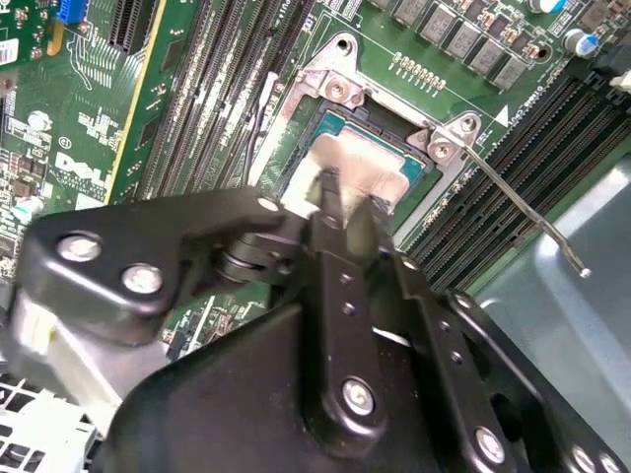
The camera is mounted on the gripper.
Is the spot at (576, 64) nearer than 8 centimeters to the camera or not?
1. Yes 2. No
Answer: 2.
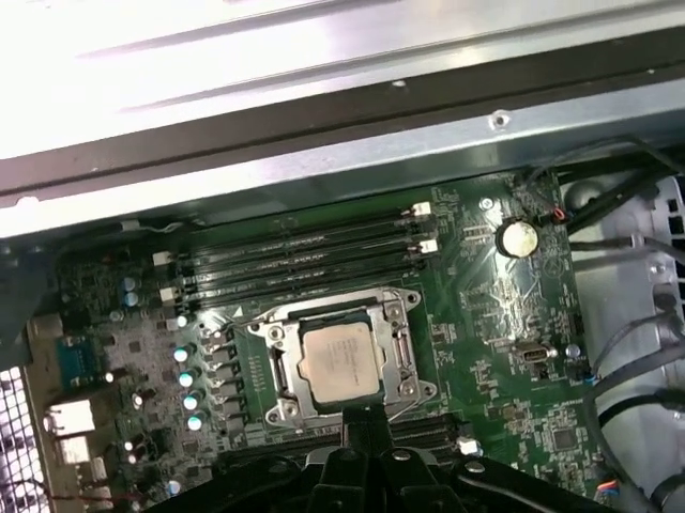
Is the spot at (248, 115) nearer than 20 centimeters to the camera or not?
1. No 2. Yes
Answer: 2.
